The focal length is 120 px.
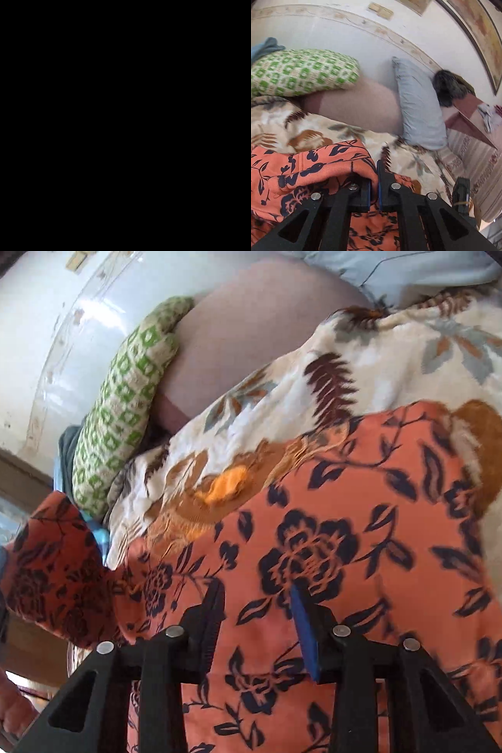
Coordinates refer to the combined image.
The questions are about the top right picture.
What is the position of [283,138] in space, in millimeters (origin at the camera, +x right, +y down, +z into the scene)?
(-268, 32, 262)

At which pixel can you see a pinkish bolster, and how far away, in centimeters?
(357,103), 52.9 centimeters

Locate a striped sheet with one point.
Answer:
[488, 174]

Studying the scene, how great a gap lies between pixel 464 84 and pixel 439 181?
0.775 meters

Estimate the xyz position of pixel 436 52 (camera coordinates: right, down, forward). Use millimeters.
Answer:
(504, -613, 758)

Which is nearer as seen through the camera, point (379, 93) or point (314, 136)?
point (314, 136)

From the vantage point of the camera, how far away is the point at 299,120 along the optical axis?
37.2 centimetres

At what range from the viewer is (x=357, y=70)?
0.465 m

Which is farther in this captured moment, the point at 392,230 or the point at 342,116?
the point at 342,116

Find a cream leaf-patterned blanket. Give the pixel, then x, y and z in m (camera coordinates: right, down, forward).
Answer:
(276,124), at (-0.329, -0.011, 0.286)

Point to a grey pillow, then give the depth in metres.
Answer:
(418, 107), 0.559 metres

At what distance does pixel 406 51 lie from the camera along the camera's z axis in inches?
28.27

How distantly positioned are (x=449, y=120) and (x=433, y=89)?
257 mm

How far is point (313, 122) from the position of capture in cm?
40.2

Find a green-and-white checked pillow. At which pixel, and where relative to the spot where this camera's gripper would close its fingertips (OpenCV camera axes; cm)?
[301, 72], offset (-25.8, -23.6, 20.1)

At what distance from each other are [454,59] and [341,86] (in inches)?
42.38

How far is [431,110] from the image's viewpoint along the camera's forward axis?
0.636 m

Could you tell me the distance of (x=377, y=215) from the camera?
0.222 metres

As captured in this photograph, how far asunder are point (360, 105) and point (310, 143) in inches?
11.41

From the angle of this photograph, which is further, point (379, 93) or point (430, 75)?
point (430, 75)

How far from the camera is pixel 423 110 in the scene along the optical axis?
22.82 inches

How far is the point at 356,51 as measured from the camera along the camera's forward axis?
647 millimetres
